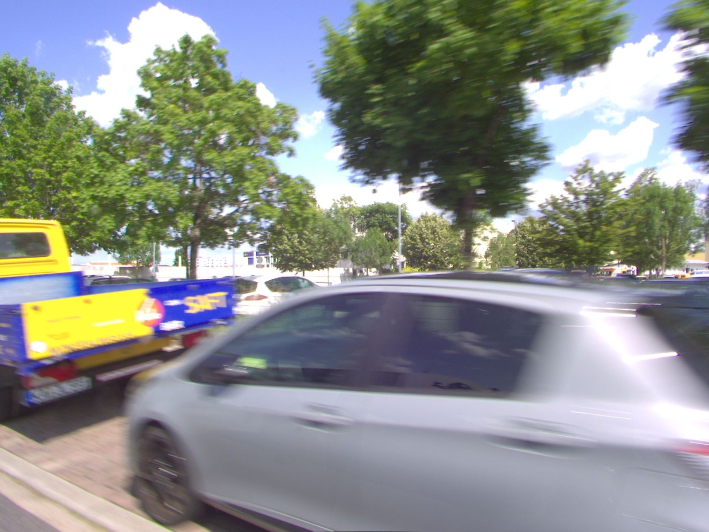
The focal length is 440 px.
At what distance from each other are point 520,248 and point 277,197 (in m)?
45.5

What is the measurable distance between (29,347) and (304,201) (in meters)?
10.8

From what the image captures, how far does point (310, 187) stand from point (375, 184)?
439 cm

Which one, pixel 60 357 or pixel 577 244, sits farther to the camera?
pixel 577 244

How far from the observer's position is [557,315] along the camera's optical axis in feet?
5.31

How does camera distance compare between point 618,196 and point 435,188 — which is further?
point 618,196

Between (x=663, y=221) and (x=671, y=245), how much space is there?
3.69 meters

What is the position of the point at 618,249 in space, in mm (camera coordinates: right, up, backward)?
(13221, 784, -21481)

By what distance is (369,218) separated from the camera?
6008cm

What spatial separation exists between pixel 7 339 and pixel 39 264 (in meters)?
4.14

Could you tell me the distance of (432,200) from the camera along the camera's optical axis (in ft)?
28.5

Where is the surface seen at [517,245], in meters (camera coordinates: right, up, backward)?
(20.64, 2.48, -54.71)

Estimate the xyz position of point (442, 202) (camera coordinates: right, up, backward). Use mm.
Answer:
(1703, 1167, -8316)

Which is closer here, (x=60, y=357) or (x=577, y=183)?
(x=60, y=357)

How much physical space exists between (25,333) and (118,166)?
967 cm

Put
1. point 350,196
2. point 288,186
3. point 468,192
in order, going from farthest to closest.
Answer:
point 350,196, point 288,186, point 468,192

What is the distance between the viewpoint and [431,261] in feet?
143

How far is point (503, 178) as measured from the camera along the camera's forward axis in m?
8.33

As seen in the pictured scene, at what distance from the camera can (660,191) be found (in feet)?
105

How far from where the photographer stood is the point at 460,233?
29.6ft

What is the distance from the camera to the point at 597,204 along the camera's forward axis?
20.8 m

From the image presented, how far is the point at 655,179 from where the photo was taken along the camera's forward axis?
35800 millimetres

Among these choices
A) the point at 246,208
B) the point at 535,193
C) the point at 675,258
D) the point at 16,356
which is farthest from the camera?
the point at 675,258
